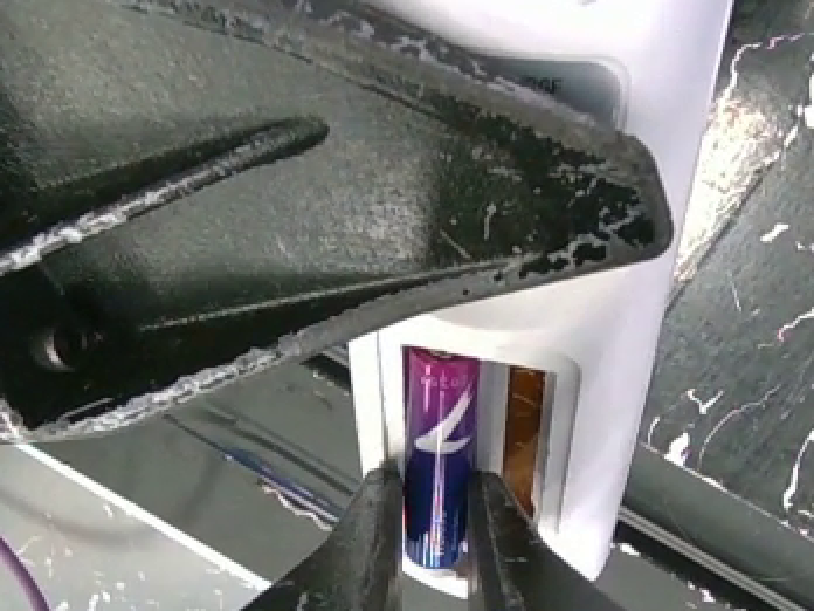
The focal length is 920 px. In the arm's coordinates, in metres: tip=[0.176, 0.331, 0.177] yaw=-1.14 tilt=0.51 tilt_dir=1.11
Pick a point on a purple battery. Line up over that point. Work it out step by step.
Purple battery: pixel (443, 382)
Where the gripper would land: (438, 494)
Gap right in the picture ≈ 0.006 m
Gap up in the picture ≈ 0.027 m
Picture right, in the arm's axes = (cos(yaw), sin(yaw)) = (cos(-1.14), sin(-1.14)) = (0.418, -0.909)
Picture up, in the arm's axes = (-sin(yaw), cos(yaw)) = (0.909, 0.418)
Move = gap right × picture right + gap up × picture up = 0.006 × (0.418, -0.909) + 0.027 × (0.909, 0.418) = (0.027, 0.006) m
New position = tip + move = (0.176, 0.331) + (0.027, 0.006) = (0.203, 0.337) m
Distance to move = √(0.027² + 0.006²) = 0.028 m
Lined up before moving (within 0.02 m)? 0.028 ≥ 0.02, so no
